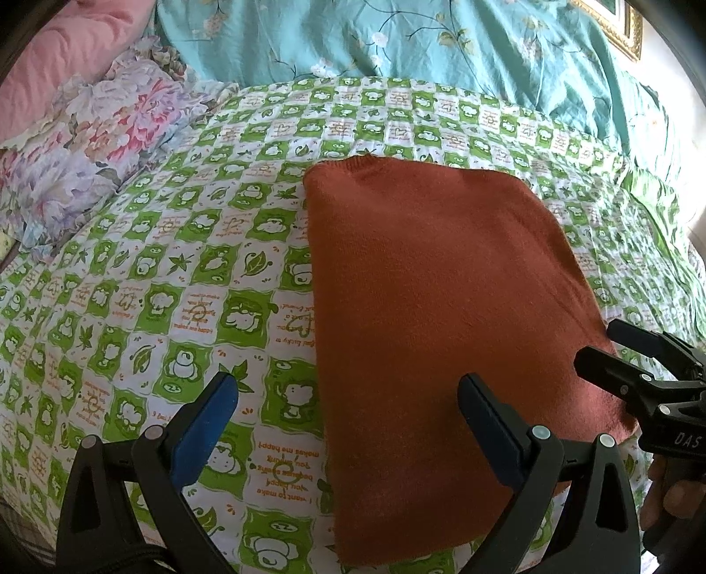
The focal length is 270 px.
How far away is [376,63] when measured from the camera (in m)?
0.334

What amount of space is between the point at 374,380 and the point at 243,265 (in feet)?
0.465

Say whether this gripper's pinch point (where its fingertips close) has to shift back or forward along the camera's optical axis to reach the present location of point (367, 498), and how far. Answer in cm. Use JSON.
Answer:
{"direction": "back", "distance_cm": 3.4}

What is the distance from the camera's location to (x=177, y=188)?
268mm

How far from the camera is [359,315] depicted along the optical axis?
143mm

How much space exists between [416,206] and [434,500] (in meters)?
0.199

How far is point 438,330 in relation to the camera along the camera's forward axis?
0.454 feet

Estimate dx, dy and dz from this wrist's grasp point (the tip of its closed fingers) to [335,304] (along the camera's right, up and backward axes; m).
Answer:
(-0.006, 0.030, -0.018)

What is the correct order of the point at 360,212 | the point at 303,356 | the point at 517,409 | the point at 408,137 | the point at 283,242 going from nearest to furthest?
the point at 517,409 → the point at 303,356 → the point at 360,212 → the point at 283,242 → the point at 408,137

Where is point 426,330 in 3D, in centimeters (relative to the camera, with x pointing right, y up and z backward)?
(4.1, -1.8, -13.8)

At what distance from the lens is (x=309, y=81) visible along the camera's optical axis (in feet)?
1.174

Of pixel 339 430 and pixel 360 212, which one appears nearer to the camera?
pixel 339 430

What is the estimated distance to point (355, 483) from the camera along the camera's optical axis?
10.1 cm

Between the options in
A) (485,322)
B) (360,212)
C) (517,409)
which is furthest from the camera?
(360,212)

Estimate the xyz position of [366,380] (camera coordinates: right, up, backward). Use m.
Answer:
(0.009, -0.040, -0.125)

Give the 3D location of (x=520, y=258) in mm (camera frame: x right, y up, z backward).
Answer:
(132, 29, -177)

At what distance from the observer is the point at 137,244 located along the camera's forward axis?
0.709 ft

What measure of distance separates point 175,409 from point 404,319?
0.497ft

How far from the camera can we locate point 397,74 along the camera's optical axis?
35.0cm

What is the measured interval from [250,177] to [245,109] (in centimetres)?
19.0

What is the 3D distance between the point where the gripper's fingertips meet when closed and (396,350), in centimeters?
2.6

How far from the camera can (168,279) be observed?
195 millimetres

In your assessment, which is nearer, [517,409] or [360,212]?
[517,409]

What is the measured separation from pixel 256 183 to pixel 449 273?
22.3 cm

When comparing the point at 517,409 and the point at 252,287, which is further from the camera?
the point at 252,287

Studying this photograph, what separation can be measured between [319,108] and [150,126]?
267 millimetres

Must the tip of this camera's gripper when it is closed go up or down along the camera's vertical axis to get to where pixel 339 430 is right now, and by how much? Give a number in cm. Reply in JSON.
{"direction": "down", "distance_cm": 2.7}
